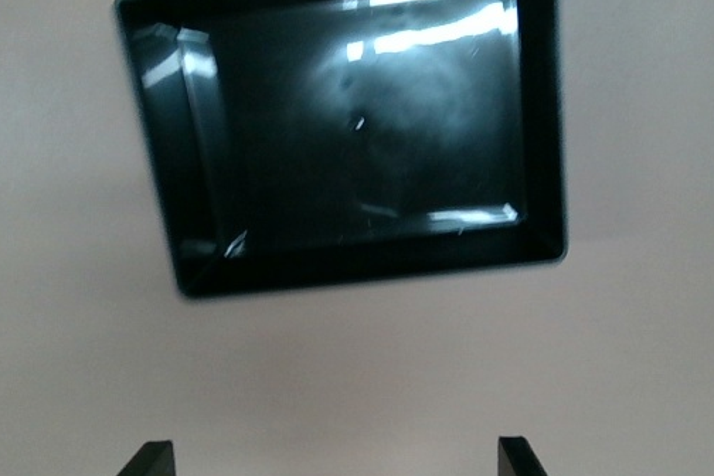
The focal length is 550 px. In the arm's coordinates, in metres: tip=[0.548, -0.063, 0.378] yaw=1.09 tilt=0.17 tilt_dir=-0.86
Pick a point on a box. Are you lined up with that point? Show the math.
Box: pixel (349, 114)
Going straight down, the gripper lands at: (382, 202)
Gap right in the image ≈ -0.031 m
Gap up in the image ≈ 0.084 m
Image right, in the arm's axes = (cos(yaw), sin(yaw)) = (cos(1.09), sin(1.09)) = (0.462, 0.887)
Image up, in the arm's axes = (-sin(yaw), cos(yaw)) = (-0.887, 0.462)
Move = gap right × image right + gap up × image up = -0.031 × (0.462, 0.887) + 0.084 × (-0.887, 0.462) = (-0.089, 0.011) m
Target = tip + move = (0.548, -0.063) + (-0.089, 0.011) = (0.459, -0.052) m
Distance to move = √((-0.089)² + 0.011²) = 0.090 m
Lined up (within 0.02 m)? 0.090 ≥ 0.02, so no
